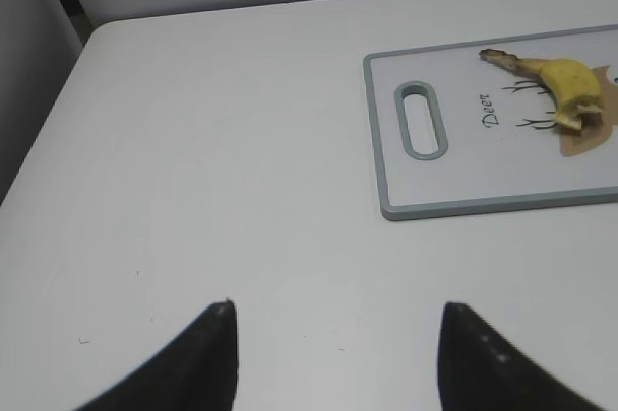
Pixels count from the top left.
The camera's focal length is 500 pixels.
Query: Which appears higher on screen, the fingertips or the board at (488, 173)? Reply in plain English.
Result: In the image, the board at (488, 173) appears higher than the fingertips.
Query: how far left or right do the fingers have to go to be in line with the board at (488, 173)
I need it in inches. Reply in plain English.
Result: To line the gripper up with the board at (488, 173), it needs to move 5.3 in to the right.
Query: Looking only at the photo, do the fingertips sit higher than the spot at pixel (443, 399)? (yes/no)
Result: Yes.
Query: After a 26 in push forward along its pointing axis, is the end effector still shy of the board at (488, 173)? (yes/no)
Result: no
